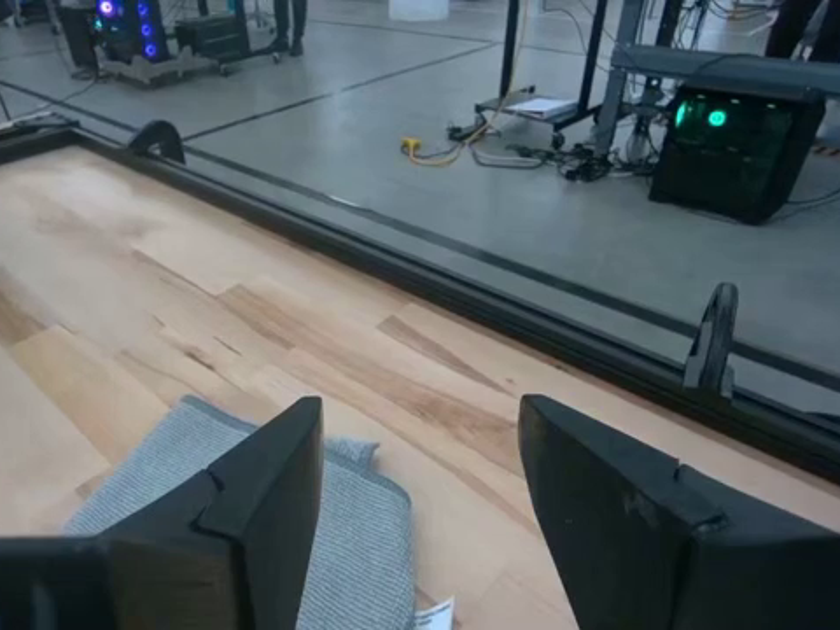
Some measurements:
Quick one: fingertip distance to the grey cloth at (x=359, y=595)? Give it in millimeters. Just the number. 148
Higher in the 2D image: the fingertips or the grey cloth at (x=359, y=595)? the fingertips
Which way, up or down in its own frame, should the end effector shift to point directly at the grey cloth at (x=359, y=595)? down
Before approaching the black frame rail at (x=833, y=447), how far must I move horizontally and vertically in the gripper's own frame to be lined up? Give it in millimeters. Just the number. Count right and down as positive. (216, 100)
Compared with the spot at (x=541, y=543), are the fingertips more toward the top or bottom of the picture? top
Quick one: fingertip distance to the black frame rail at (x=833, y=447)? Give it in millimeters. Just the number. 275
